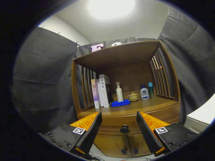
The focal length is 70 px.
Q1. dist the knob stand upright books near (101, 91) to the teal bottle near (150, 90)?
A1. Around 0.367 meters

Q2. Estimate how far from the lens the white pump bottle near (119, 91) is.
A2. Around 0.542 meters

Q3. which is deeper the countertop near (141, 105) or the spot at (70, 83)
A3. The spot at (70, 83)

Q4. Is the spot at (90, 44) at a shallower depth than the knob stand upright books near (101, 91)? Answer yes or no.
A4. No

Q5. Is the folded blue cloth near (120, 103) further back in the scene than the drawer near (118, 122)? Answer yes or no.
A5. Yes

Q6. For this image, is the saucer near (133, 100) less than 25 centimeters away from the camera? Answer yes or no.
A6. No

